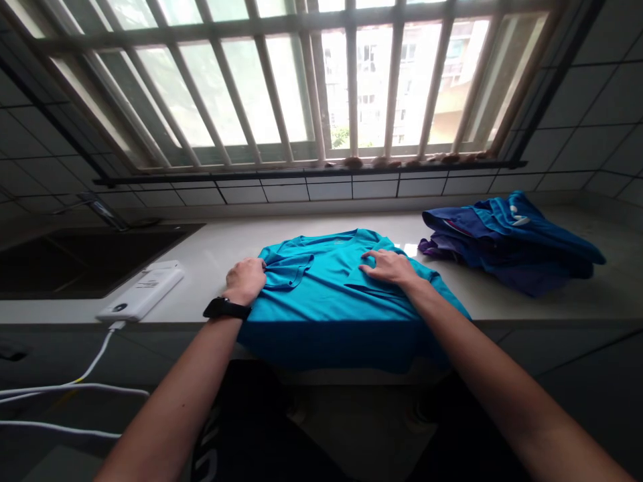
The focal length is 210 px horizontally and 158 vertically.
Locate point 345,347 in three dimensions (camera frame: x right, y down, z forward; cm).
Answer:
(5.0, 29.5, 42.7)

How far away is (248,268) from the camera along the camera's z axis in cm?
39.7

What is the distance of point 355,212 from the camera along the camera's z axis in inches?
30.35

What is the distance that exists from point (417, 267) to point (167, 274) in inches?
21.07

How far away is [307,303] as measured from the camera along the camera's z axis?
38.2cm

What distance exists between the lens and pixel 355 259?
48.6 centimetres

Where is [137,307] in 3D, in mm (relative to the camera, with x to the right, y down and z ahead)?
(-322, 156, 397)

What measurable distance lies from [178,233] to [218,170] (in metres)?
0.327

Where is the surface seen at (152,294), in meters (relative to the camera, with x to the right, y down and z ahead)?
(-0.319, 0.135, 0.427)

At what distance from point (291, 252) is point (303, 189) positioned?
327mm

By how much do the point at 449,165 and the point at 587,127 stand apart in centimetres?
32.5

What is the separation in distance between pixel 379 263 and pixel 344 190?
410 millimetres

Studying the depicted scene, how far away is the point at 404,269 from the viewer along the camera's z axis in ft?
1.258

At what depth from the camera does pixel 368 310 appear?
348mm

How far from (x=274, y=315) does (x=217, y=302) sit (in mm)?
96

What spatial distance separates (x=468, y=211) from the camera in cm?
43.9

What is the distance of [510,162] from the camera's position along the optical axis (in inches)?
23.06

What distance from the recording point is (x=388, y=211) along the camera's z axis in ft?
2.489
